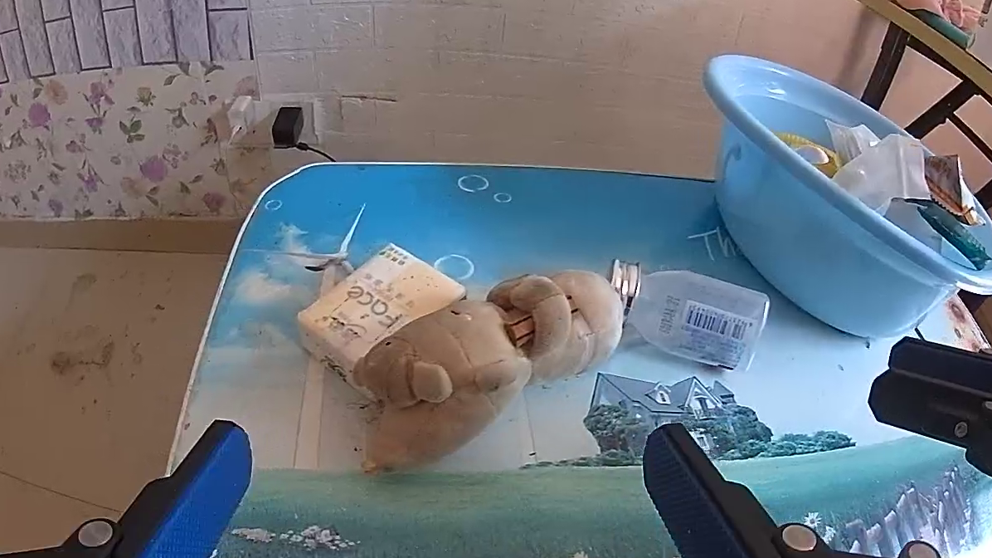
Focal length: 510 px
If you stuck a marker halfway between the bottle at <702, 318> and the tan plush toy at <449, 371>, which side of the marker would the bottle at <702, 318> be on, left or right?
Answer:
Right
If a robot misplaced the bottle at <702, 318> onto the tan plush toy's location, which direction in the image fixes it, left or right?
Answer:
Right
